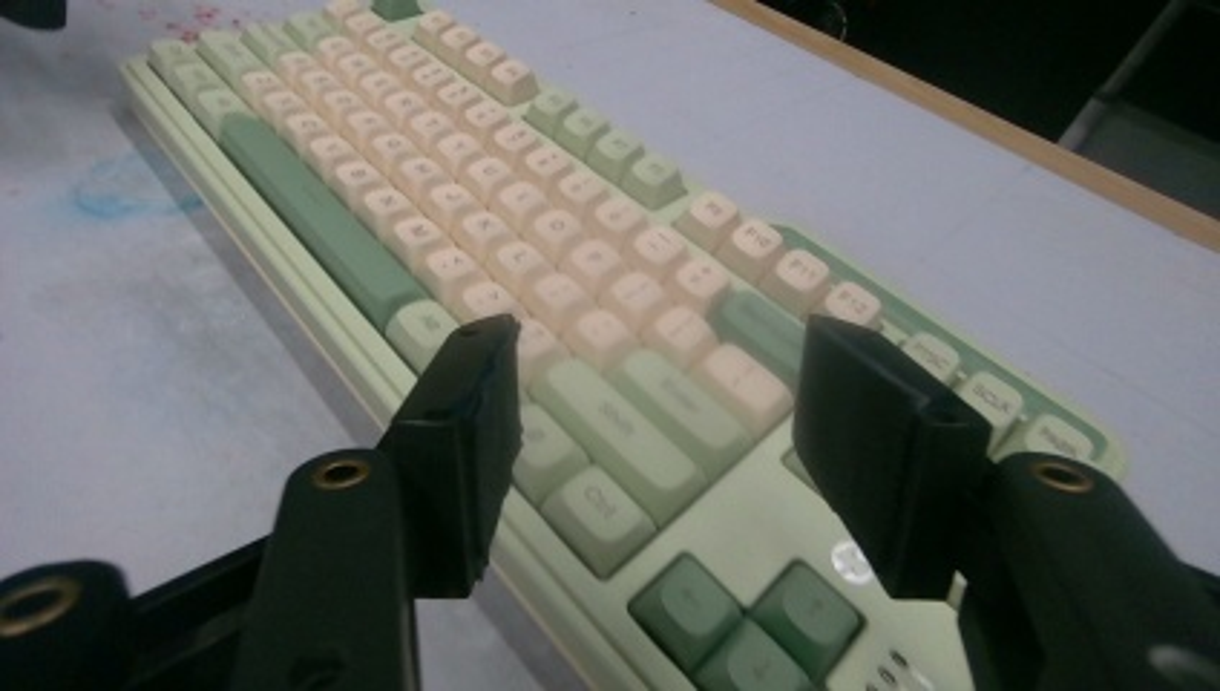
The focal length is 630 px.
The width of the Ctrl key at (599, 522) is 2 cm.
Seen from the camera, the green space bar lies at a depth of 18 cm.
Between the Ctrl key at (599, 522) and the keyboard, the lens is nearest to the Ctrl key.
